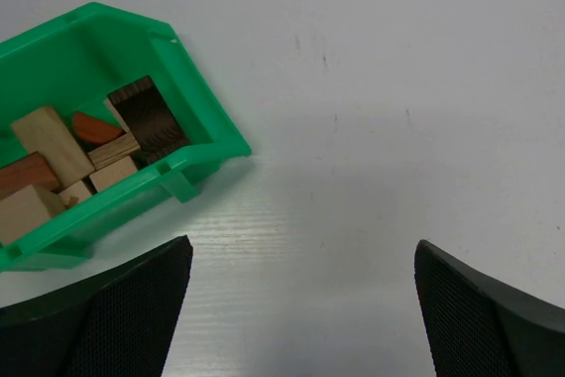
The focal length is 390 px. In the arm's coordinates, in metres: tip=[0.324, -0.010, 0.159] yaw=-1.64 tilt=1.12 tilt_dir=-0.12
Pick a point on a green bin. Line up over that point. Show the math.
Green bin: at (64, 64)
Going straight down, the gripper lands at: (286, 268)
Error right in the image ≈ -0.153 m
Error up in the image ≈ 0.126 m
Image right, in the arm's axes = (cos(yaw), sin(yaw)) = (cos(-1.64), sin(-1.64)) = (-0.069, -0.998)
Image up, in the arm's axes = (-sin(yaw), cos(yaw)) = (0.998, -0.069)
Move = error right × image right + error up × image up = -0.153 × (-0.069, -0.998) + 0.126 × (0.998, -0.069) = (0.136, 0.144) m
Goal = tip + move = (0.324, -0.010) + (0.136, 0.144) = (0.460, 0.134) m
Length of the move = √(0.136² + 0.144²) = 0.198 m
Lined up before the move (within 0.02 m)? 0.198 ≥ 0.02, so no
